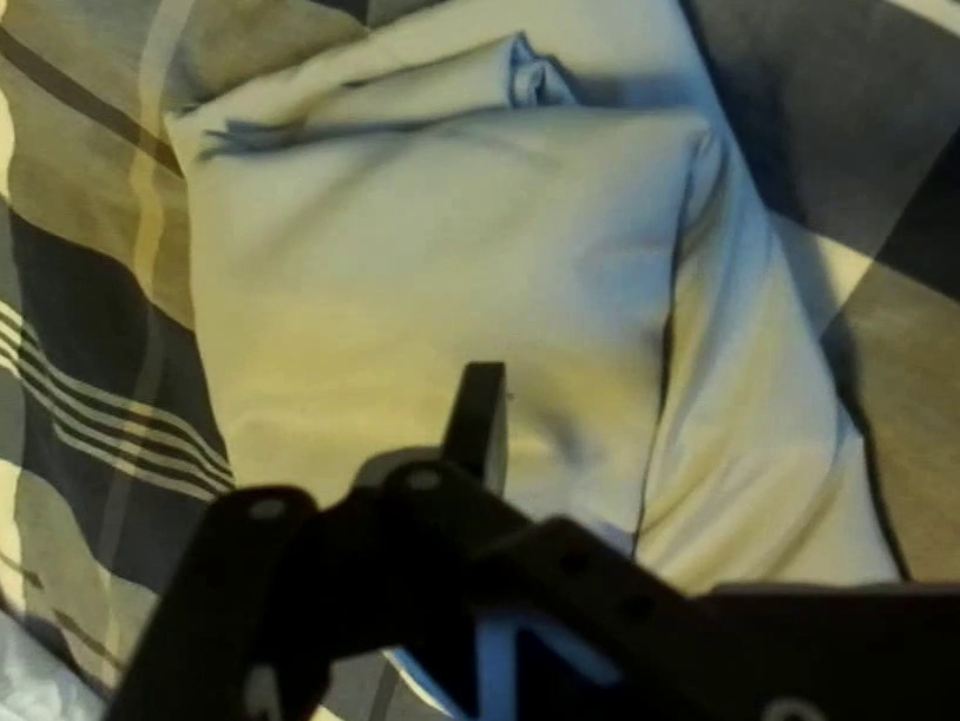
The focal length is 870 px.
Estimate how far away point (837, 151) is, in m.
0.212
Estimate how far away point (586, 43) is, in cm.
21.4
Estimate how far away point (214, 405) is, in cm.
25.8
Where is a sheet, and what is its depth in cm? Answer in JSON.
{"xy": [434, 277], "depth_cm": 21.0}
